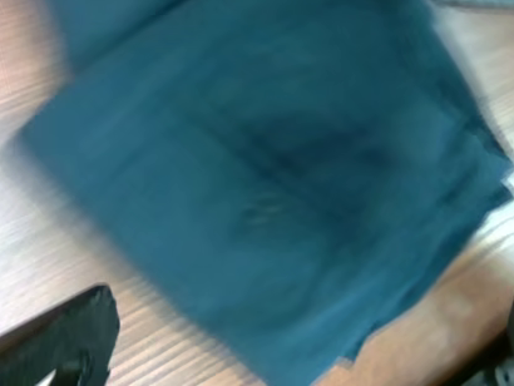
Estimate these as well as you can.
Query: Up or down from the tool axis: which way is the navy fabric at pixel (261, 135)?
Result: Down
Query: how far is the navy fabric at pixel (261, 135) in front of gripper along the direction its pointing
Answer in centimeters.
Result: ~18.8 centimeters
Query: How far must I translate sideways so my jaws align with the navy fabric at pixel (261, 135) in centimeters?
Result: Left: 3.8 centimeters
